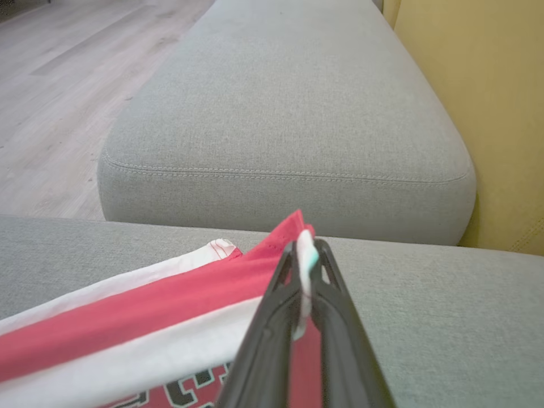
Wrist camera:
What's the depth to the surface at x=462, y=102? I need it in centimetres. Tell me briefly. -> Looking through the camera, the surface at x=462, y=102 is about 48.9 cm away.
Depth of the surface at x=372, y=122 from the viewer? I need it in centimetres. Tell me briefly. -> The surface at x=372, y=122 is at a depth of 39.8 cm.
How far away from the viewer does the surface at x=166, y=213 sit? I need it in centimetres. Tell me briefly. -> The z-distance from the camera to the surface at x=166, y=213 is 39.0 cm.
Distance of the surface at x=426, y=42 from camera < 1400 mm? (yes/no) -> yes
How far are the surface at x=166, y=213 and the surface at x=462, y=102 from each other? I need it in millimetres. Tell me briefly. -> The straight-line distance between the surface at x=166, y=213 and the surface at x=462, y=102 is 537 mm.
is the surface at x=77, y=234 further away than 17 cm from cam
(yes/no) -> yes
